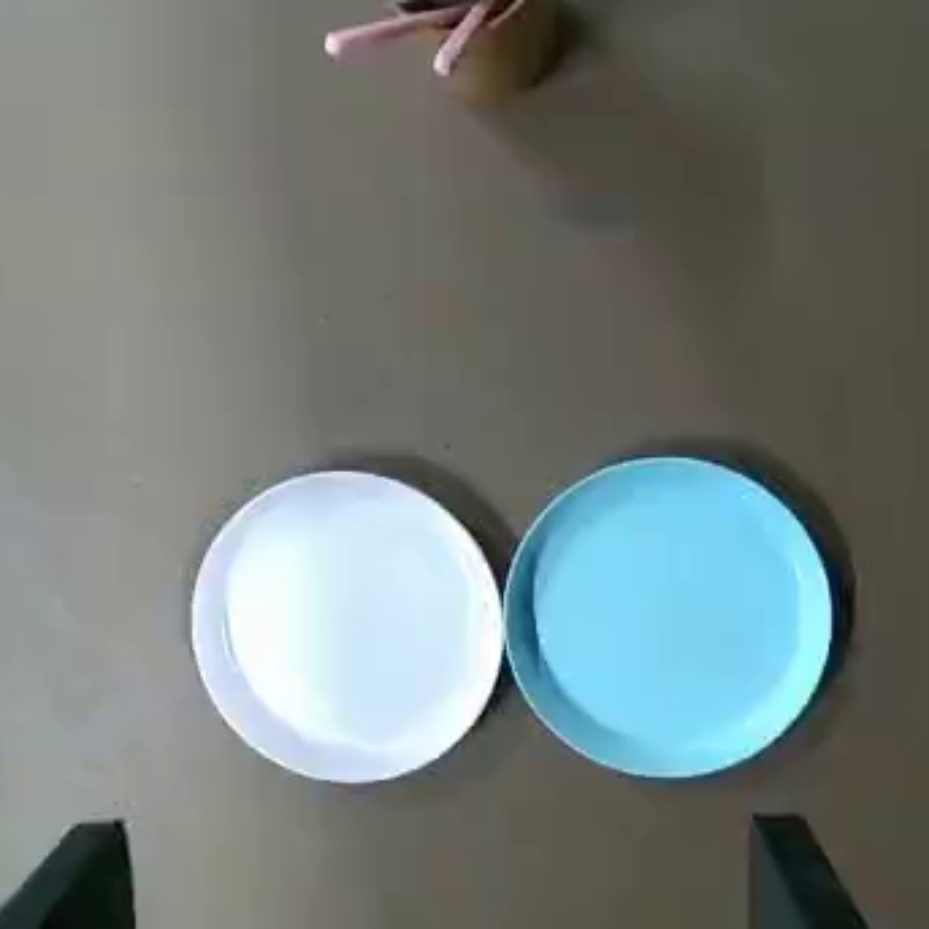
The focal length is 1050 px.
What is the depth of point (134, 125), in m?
0.612
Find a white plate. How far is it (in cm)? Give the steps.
Position in the image: (345, 602)
Opposite edges: (193, 627), (502, 627)
Size in pixels = 502 - 193 = 309 px
Physical size ≈ 18.4 cm
Distance = focal length * physical size / size in pixels = 1050 * 18.4 / 309 = 62.5 cm
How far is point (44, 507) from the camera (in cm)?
64.0
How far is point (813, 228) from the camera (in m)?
0.579
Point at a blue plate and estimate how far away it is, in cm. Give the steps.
Position in the image: (670, 605)
Opposite edges: (507, 617), (832, 617)
Size in pixels = 832 - 507 = 325 px
Physical size ≈ 18.3 cm
Distance = focal length * physical size / size in pixels = 1050 * 18.3 / 325 = 59.1 cm
